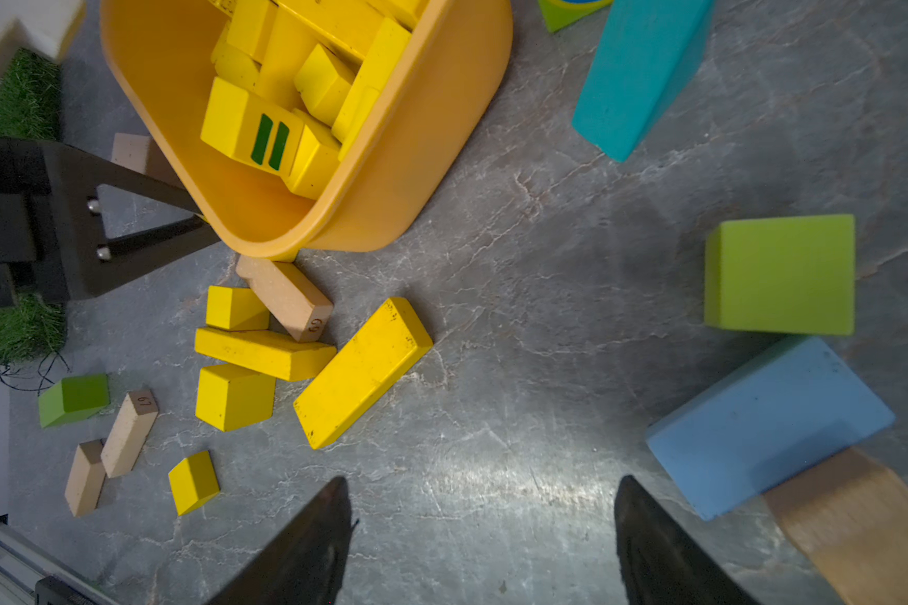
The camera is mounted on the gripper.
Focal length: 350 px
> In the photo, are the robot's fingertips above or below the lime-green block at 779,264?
below
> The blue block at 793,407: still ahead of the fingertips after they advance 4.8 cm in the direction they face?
no
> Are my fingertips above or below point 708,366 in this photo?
below
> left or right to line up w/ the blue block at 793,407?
right
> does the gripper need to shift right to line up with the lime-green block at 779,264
yes
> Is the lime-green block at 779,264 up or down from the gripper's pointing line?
up
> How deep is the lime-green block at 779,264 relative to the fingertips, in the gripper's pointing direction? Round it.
~3 cm
